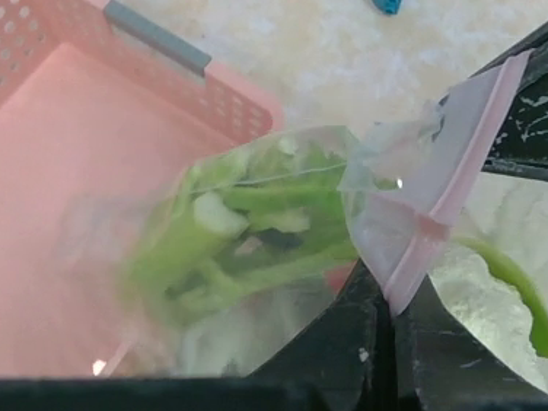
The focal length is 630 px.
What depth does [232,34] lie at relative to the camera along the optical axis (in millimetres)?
535

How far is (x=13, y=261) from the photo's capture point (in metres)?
0.476

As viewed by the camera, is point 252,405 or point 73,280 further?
point 73,280

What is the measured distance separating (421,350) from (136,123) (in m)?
0.448

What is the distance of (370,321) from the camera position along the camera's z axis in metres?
0.099

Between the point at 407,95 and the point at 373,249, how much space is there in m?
0.416

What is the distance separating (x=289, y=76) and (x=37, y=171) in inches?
7.94

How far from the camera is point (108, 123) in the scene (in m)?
0.508

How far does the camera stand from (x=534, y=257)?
18.67 inches

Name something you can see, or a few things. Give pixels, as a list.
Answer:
- thin pinkish zipper strip [472,163]

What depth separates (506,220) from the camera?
0.482 m

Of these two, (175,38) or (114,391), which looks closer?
(114,391)

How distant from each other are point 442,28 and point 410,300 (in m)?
0.483

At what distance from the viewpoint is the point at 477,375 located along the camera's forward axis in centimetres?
7.7

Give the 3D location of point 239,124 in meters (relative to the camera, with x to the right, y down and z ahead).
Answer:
(-0.023, -0.059, 0.467)

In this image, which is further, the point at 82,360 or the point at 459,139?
the point at 82,360

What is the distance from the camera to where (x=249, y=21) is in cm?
53.9

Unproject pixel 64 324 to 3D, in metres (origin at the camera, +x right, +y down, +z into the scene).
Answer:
(-0.139, 0.081, 0.463)
